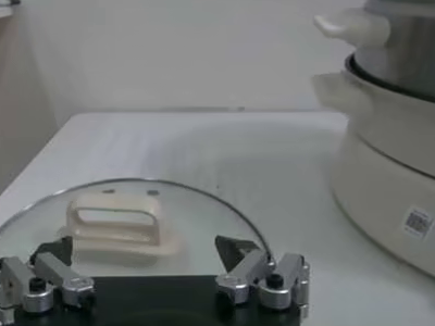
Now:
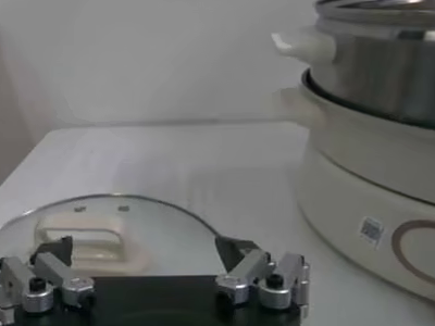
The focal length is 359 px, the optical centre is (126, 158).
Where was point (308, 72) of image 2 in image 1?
[352, 57]
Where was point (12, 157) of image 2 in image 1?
[35, 139]
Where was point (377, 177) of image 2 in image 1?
[428, 167]
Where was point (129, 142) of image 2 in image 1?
[155, 128]
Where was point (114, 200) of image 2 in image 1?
[142, 184]
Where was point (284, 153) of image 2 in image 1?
[315, 143]
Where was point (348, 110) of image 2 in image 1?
[400, 95]
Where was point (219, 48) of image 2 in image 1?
[250, 34]
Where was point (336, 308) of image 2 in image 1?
[375, 300]
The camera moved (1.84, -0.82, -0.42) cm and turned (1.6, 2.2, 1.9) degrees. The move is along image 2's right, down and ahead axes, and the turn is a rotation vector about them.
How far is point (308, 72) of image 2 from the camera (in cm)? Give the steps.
Same point in image 1: (352, 57)
Lens distortion: small
Corrected for the turn = (352, 57) rotated by (-1.6, -2.2, -1.9) degrees = (328, 63)
Parallax in x = 328 - 308 = 20 px
Pixels from centre = 328 - 126 = 202 px
Depth = (focal length × move right - pixels from centre × move ahead) / parallax = (359 × 1.84 - 202 × (-0.42)) / 20 = (660.56 - (-84.84)) / 20 = 745.4 / 20 = 37.3 cm
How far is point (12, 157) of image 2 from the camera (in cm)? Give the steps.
Same point in image 1: (35, 139)
Lens distortion: small
Corrected for the turn = (35, 139) rotated by (-1.6, -2.2, -1.9) degrees = (20, 152)
Parallax in x = 20 - 12 = 8 px, too small to triangulate
Depth ≈ 77.2 cm
